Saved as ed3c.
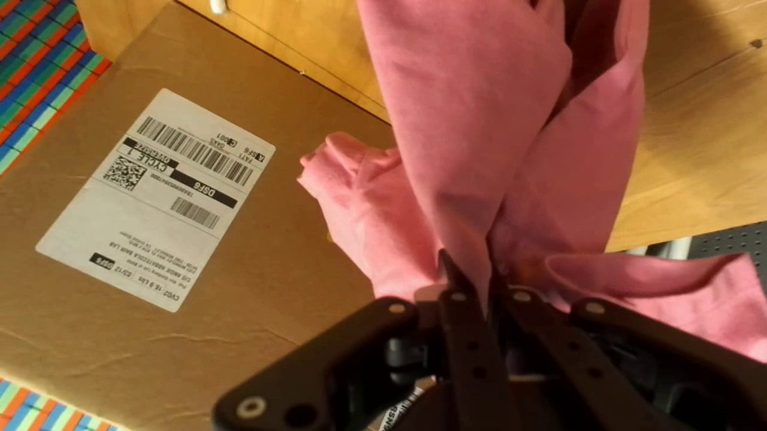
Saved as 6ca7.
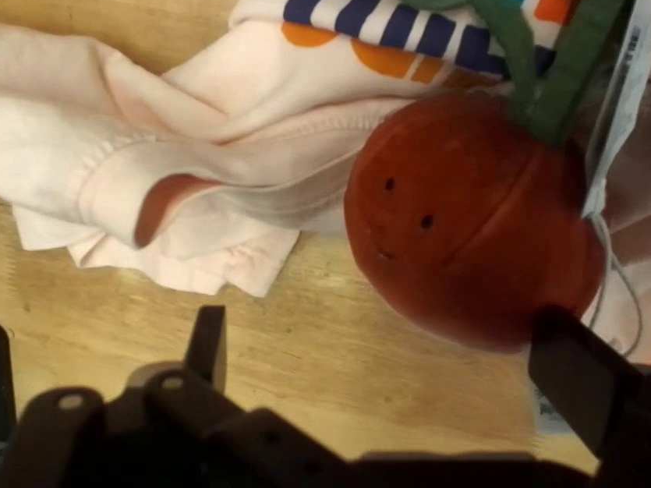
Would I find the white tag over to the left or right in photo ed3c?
left
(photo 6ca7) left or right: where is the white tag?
right
